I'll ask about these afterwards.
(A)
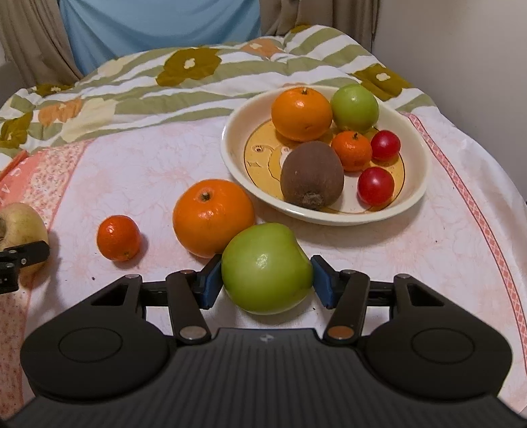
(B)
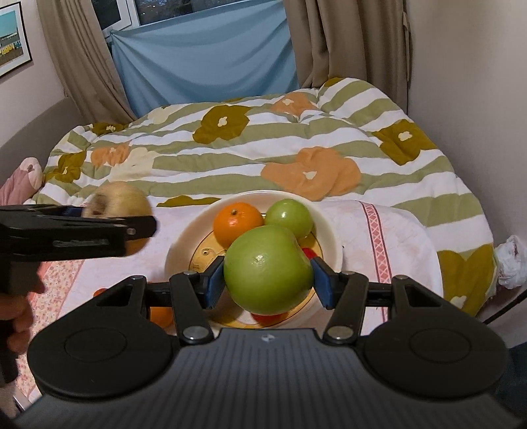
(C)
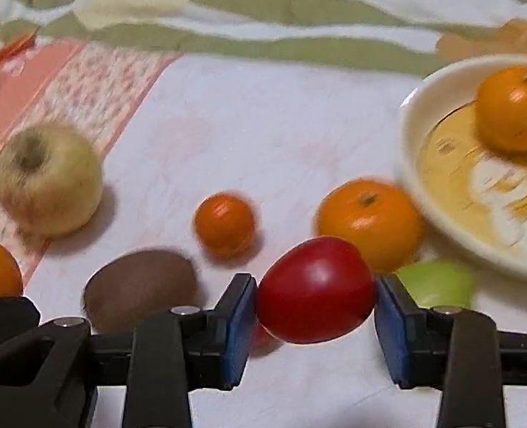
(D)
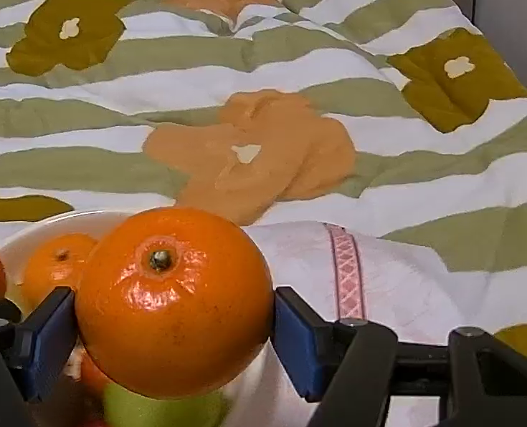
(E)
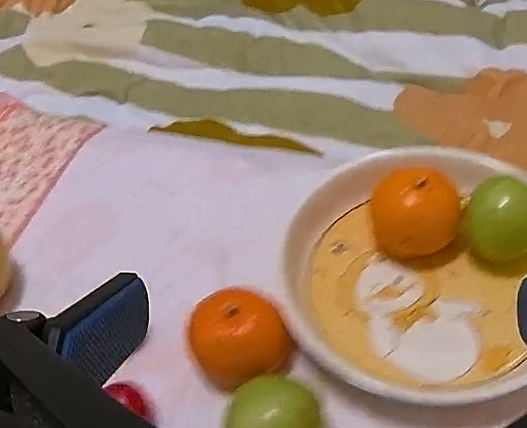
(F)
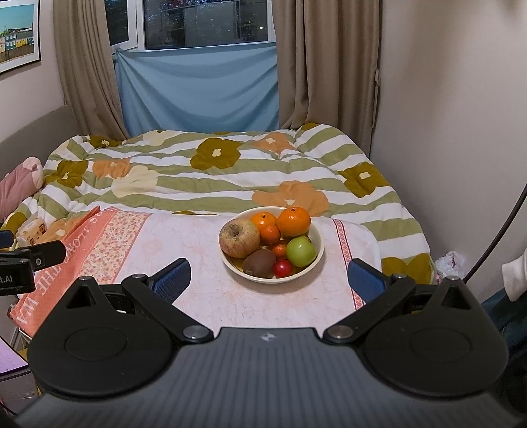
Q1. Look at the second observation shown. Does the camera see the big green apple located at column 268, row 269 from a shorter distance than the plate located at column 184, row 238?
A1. yes

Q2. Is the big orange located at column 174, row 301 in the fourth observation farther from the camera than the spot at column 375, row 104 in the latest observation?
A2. no

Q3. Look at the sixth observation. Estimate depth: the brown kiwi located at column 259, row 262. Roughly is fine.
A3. 40 cm

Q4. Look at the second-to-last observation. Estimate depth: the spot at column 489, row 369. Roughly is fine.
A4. 33 cm

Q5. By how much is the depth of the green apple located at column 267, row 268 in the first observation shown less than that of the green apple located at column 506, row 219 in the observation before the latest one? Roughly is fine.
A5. 24 cm

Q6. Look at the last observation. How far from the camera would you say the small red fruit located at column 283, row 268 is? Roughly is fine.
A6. 41 cm

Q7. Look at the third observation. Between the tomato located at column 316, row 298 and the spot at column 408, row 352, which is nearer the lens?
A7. the spot at column 408, row 352

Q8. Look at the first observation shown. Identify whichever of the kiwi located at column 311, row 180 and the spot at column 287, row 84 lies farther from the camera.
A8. the spot at column 287, row 84

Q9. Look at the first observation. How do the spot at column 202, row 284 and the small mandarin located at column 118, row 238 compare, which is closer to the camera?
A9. the spot at column 202, row 284

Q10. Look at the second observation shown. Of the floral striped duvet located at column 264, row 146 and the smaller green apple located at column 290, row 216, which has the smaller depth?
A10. the smaller green apple

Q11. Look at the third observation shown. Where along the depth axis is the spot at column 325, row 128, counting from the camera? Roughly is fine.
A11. 38 cm

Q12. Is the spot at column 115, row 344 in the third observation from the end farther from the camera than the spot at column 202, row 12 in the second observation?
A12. no

